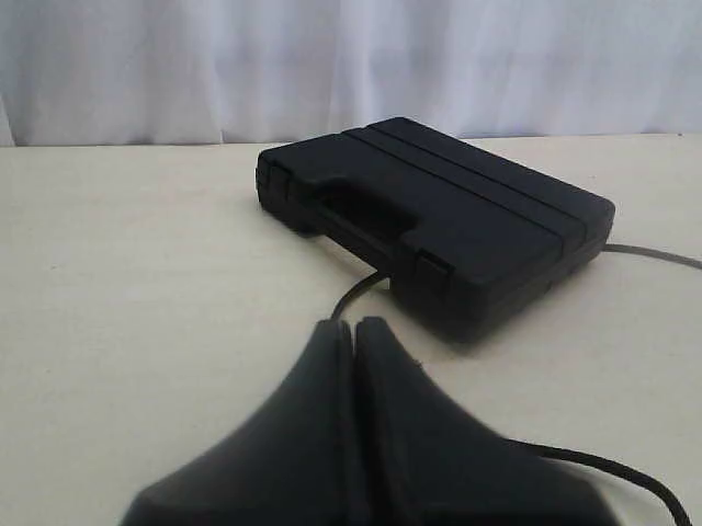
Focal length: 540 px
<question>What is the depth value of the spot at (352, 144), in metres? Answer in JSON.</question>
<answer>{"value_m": 0.526}</answer>
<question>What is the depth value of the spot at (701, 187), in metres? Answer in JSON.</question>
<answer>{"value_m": 0.651}</answer>
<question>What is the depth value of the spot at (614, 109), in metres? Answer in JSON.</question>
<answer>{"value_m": 0.777}</answer>
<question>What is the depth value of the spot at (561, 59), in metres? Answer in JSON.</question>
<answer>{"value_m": 0.718}</answer>
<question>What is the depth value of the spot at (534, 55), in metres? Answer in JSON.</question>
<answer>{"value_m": 0.706}</answer>
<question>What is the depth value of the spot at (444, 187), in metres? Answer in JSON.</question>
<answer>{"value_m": 0.456}</answer>
